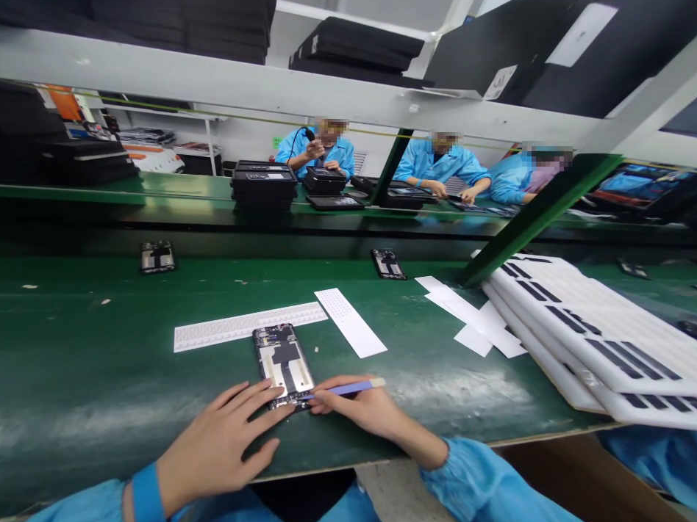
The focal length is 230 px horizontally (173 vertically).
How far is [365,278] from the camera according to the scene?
626 millimetres

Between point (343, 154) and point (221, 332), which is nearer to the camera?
point (221, 332)

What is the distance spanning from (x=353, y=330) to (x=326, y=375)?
121 mm

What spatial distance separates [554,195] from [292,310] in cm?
54.4

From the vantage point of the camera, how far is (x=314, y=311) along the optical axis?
479 mm

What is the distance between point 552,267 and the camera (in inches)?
28.79

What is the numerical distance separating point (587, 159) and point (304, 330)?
1.888ft

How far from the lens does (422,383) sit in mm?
406

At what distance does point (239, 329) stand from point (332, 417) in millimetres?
226

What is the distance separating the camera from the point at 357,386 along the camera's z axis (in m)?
0.308

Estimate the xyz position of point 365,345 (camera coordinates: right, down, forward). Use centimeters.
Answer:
(2.8, 20.6, 43.6)

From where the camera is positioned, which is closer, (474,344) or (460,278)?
(474,344)

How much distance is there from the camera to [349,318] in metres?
0.483

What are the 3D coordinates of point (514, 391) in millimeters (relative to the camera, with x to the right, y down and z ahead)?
(273, 292, 448)

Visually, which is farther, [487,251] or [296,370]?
[487,251]

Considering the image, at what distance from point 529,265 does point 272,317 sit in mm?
684

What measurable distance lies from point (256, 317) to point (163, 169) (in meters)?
1.452

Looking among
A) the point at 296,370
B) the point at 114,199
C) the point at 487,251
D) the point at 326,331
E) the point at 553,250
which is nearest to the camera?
the point at 296,370

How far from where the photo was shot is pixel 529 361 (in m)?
0.515

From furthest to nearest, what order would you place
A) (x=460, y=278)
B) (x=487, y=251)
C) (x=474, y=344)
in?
(x=460, y=278), (x=487, y=251), (x=474, y=344)

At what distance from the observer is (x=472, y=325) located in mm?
564

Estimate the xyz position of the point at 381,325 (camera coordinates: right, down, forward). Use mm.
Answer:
(63, 175, 490)

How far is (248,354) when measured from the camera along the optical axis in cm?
35.8
